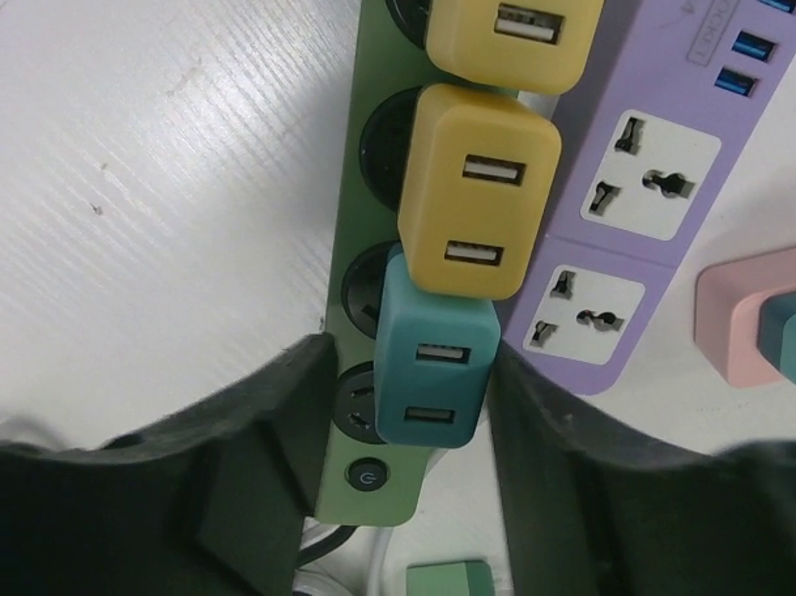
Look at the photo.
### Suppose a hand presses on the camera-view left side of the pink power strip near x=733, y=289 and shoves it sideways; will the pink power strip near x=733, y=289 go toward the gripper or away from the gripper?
Away from the gripper

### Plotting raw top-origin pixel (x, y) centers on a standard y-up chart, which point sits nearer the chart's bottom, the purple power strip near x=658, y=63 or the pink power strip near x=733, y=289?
The purple power strip

